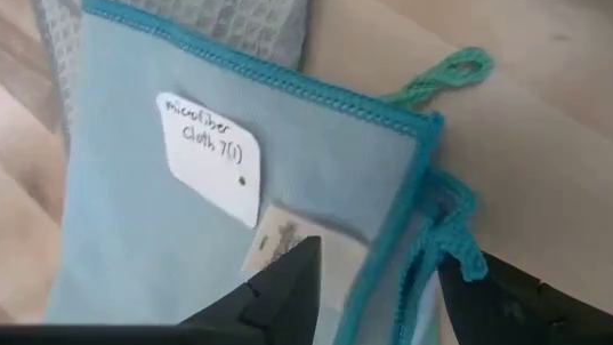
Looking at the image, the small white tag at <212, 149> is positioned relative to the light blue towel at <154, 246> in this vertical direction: up.
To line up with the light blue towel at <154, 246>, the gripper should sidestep left.
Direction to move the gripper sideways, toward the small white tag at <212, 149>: left.
